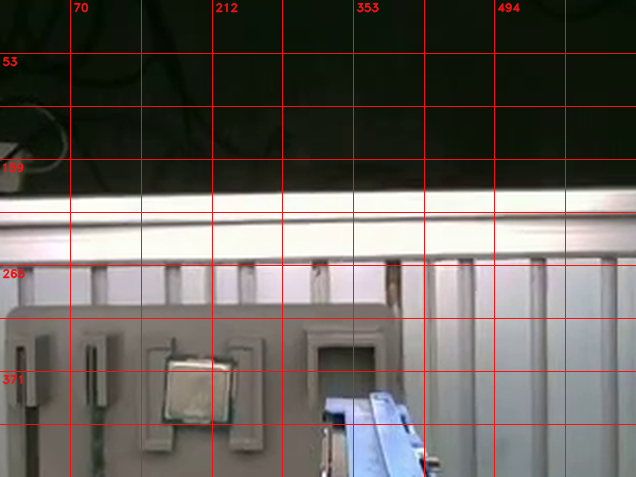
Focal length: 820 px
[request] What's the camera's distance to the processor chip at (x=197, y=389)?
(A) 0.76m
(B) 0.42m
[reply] (B)
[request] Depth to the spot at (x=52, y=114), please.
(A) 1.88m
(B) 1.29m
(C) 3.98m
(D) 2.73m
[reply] (B)
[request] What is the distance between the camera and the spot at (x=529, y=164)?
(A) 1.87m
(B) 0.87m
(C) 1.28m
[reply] (C)
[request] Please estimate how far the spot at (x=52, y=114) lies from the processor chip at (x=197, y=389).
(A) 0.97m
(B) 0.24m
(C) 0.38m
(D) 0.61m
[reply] (A)
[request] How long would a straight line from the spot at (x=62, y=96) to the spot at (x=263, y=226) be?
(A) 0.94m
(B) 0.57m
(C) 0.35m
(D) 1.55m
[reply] (A)
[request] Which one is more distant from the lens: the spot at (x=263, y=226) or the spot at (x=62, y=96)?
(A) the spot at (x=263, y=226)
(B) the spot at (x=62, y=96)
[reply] (B)
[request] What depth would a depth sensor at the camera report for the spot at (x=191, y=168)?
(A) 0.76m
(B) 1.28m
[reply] (B)
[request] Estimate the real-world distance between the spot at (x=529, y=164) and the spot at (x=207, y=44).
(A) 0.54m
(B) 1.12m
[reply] (A)
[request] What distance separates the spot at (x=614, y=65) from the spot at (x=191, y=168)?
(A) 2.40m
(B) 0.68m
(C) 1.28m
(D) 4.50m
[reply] (B)
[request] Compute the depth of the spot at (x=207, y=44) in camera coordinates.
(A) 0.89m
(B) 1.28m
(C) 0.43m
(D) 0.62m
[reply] (B)
